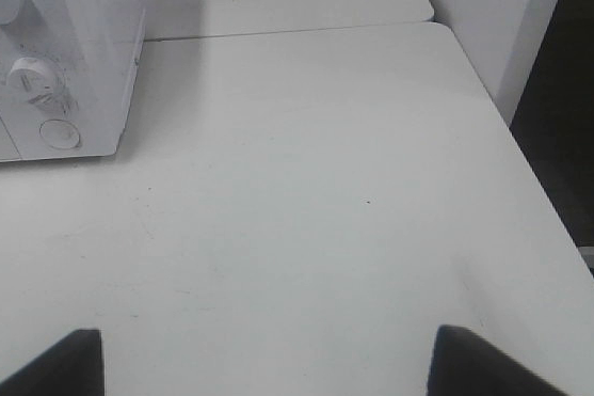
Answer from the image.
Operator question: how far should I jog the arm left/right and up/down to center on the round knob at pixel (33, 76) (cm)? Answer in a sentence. To face the round knob at pixel (33, 76) head-on, the hand should translate 18cm to the left and 3cm up.
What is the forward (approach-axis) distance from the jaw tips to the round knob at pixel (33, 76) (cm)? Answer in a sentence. Measured along the approach axis, the fingertips are short of the round knob at pixel (33, 76) by 36cm.
